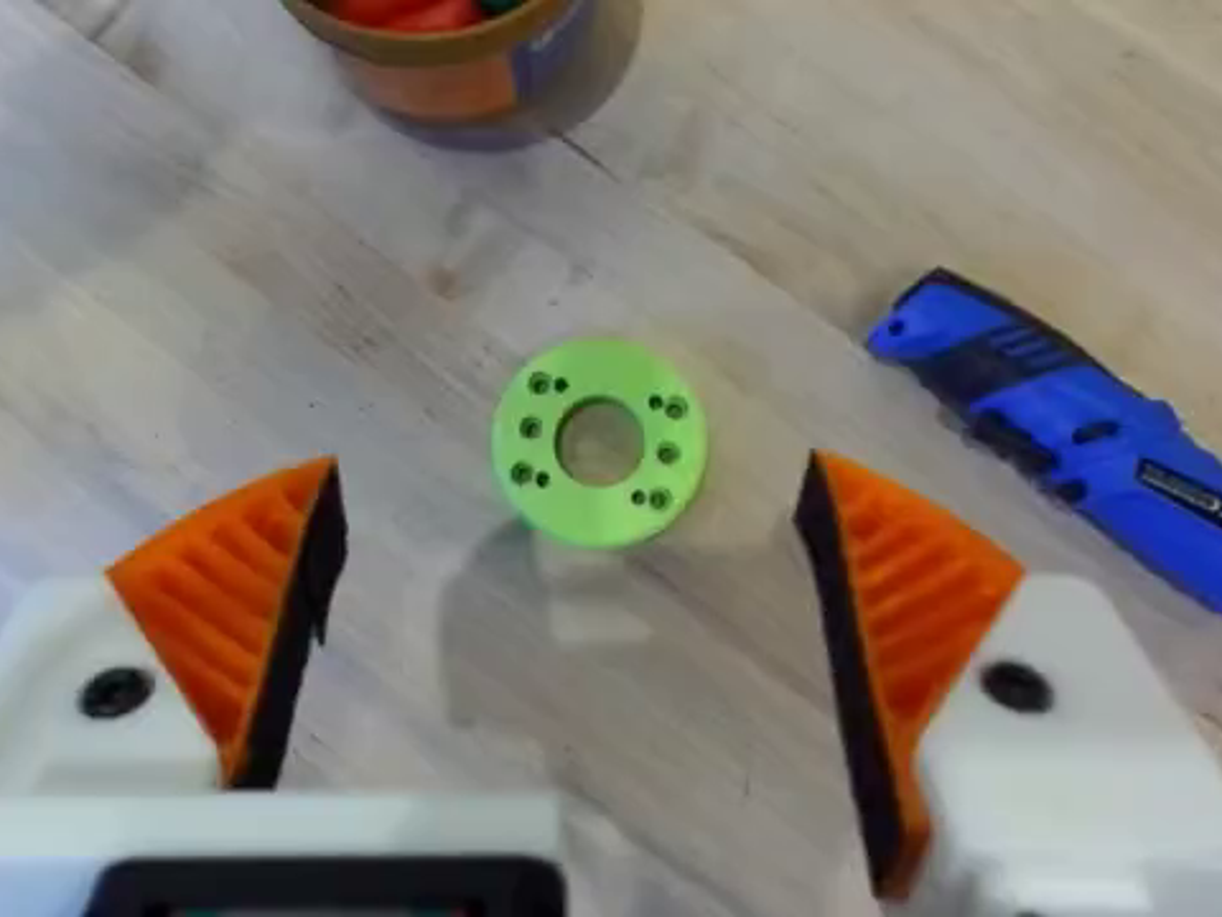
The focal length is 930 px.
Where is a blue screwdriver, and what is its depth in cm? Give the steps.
Location: (1116, 485)
Endpoints: (1088, 518), (1170, 408)
Size in pixels = √((1170 - 1088)² + (518 - 408)²) = 137 px
Real size ≈ 5.3 cm
Distance from the camera = focal length · real size / size in pixels = 930 · 5.3 / 137 = 36.0 cm
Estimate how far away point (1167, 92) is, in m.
0.42
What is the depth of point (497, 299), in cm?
41.7
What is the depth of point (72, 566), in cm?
40.9
